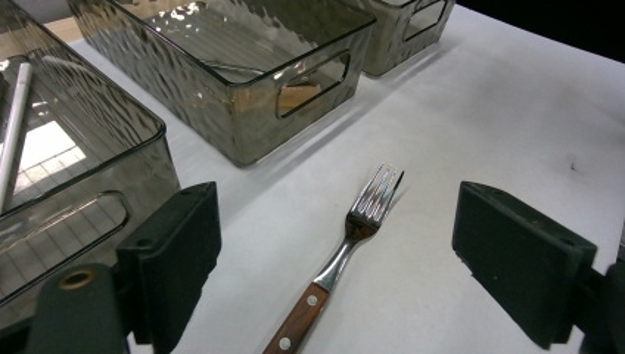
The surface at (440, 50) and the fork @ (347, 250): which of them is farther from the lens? the surface at (440, 50)
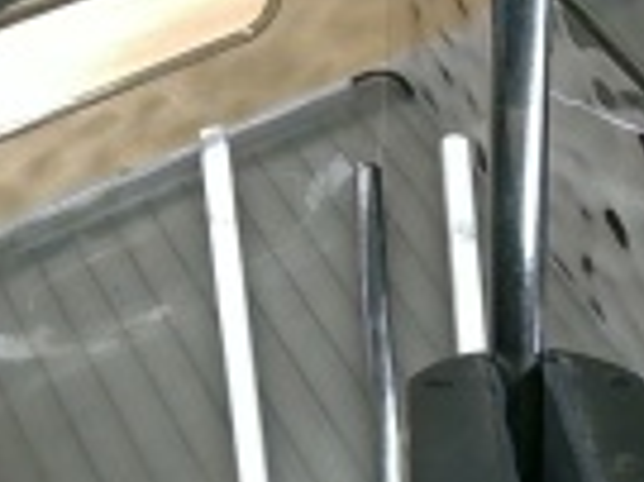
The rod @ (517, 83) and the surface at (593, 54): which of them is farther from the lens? the surface at (593, 54)
